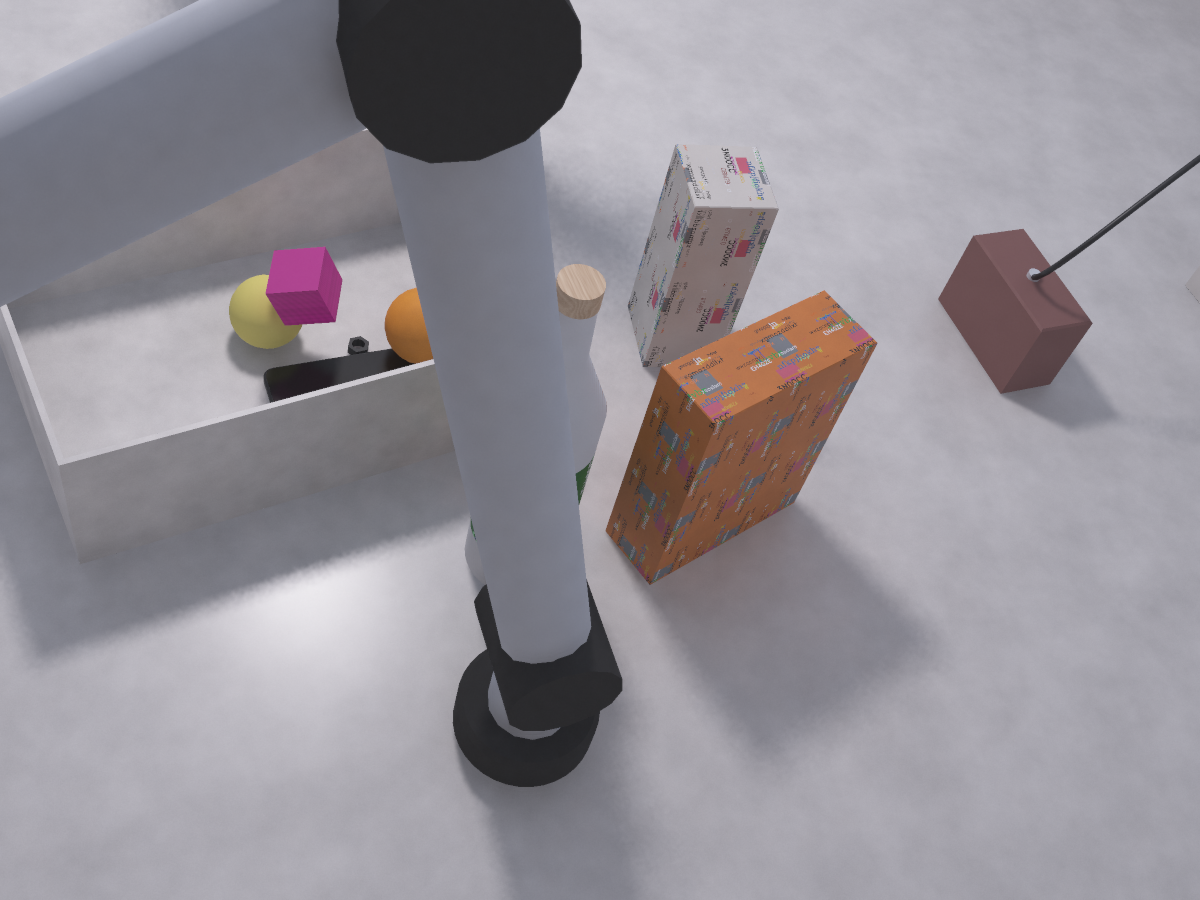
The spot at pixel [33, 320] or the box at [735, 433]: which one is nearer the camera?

The box at [735, 433]

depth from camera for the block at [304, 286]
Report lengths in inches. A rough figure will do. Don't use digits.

Forty inches

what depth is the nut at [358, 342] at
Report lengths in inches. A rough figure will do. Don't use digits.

Forty-four inches

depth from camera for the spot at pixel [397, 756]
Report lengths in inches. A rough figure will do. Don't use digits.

Thirty-six inches

